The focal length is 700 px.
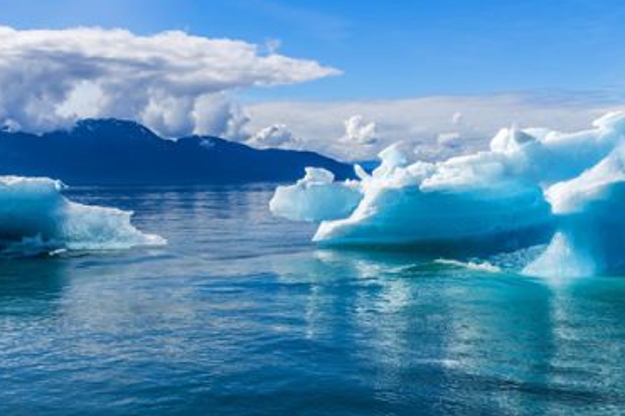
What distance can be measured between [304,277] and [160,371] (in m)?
12.3

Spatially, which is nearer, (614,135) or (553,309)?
(553,309)

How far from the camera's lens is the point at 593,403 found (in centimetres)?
1147

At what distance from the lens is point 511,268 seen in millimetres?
27613

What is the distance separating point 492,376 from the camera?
12731 mm

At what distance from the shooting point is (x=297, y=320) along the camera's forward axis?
17045 mm

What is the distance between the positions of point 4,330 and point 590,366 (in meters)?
11.7

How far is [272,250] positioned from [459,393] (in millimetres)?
22347

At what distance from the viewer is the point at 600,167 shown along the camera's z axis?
2548 cm

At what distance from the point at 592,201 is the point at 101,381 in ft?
60.7

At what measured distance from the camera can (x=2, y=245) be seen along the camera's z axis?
95.1ft

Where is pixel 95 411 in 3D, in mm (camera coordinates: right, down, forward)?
(-3182, 2992, 10087)

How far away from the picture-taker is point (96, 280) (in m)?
22.8

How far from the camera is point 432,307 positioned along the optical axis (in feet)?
62.5

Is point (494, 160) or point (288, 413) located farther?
point (494, 160)

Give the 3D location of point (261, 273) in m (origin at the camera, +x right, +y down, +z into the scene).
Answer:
(-1.88, 2.36, 25.45)

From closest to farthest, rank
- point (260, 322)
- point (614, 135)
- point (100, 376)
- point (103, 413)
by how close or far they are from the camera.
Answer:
point (103, 413), point (100, 376), point (260, 322), point (614, 135)

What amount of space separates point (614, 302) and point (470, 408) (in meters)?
11.0

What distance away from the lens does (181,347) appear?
14.1 metres

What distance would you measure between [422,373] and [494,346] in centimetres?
278

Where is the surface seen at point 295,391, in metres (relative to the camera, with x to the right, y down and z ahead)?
(-0.31, 2.93, 11.54)

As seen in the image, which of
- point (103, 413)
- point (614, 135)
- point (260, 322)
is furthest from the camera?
point (614, 135)
